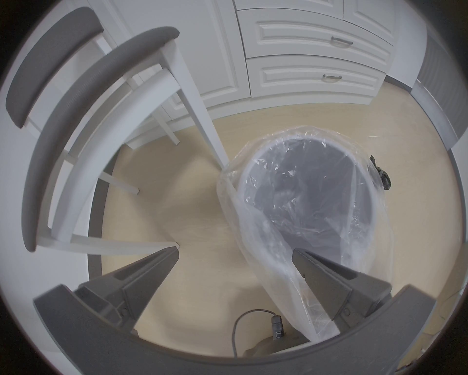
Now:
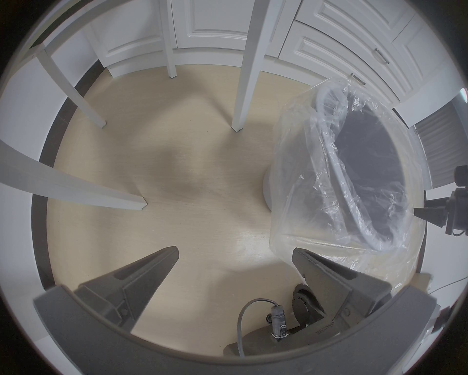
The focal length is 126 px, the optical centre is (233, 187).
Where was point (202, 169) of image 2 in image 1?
[212, 216]
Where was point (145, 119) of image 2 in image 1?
[167, 184]
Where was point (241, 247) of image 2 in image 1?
[249, 270]
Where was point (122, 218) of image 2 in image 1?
hidden
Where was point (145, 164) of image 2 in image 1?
[174, 218]
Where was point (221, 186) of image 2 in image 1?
[227, 226]
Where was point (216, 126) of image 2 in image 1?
[217, 179]
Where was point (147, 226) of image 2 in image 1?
[181, 261]
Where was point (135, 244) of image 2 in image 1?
[174, 274]
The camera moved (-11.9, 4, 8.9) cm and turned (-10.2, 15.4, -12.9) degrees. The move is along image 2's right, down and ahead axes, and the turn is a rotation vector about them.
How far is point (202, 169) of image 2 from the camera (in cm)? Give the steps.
Same point in image 1: (212, 216)
Lens distortion: small
Without the rotation = (212, 216) rotated by (10.2, -15.4, 12.9) degrees = (172, 185)
Parallax in x = 172 - 202 = -30 px
Pixels from centre = 172 - 233 = -61 px
Depth = (focal length * move right - pixels from centre * move ahead) / parallax = (126 * (-11.9) - (-61) * 8.9) / (-30) = (-1499.4 - (-542.9)) / (-30) = -956.5 / (-30) = 31.9 cm
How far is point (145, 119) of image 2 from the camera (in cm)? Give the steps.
Same point in image 1: (167, 184)
Lens distortion: too large to triangulate
Depth ≈ 32.5 cm
